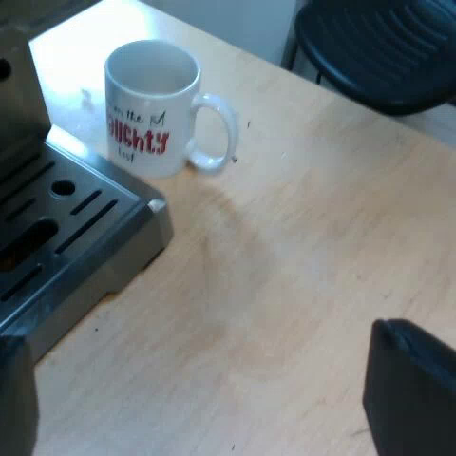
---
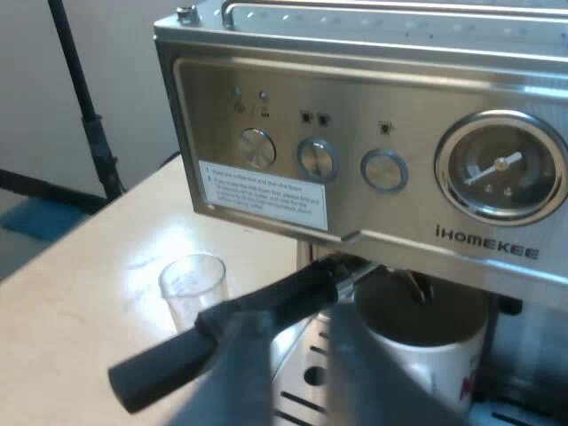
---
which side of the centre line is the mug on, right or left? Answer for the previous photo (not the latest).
left
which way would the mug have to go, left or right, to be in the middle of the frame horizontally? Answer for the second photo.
left
